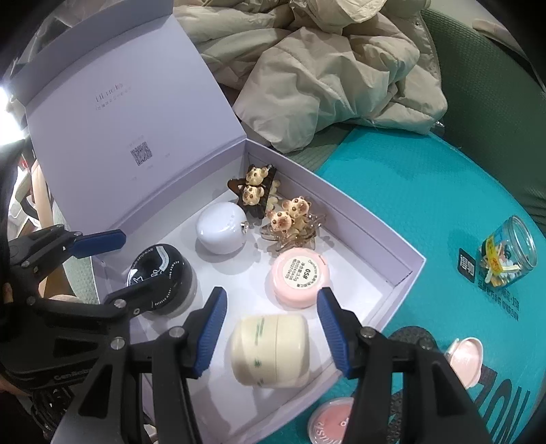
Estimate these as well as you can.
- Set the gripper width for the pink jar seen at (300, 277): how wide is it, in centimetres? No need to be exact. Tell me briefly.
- Something like 5 centimeters.
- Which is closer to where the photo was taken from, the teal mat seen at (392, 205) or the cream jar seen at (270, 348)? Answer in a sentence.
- That's the cream jar.
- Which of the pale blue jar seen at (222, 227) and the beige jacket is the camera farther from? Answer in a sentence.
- That would be the beige jacket.
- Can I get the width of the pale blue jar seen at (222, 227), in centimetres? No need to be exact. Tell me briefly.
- The pale blue jar seen at (222, 227): about 5 centimeters.
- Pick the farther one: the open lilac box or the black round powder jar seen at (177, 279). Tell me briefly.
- The black round powder jar, I'd say.
